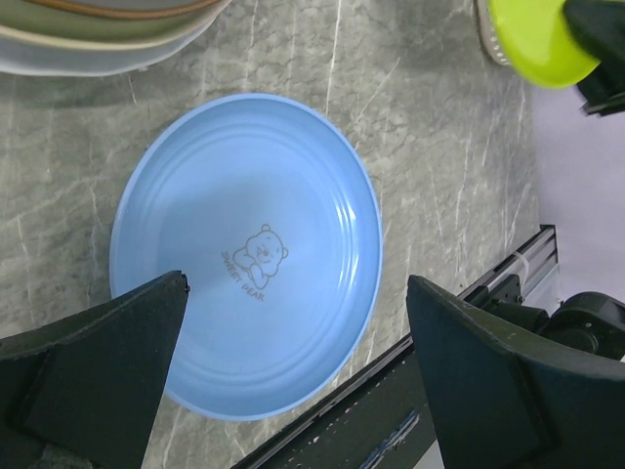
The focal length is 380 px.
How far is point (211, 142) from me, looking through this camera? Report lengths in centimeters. It's 22.7 cm away.
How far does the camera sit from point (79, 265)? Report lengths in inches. Depth: 7.5 in.
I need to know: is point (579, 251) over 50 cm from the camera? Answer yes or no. yes
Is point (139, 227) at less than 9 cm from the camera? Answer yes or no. no
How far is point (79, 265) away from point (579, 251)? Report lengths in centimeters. 74.6 cm
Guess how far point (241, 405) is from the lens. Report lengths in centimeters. That's 23.1 cm.
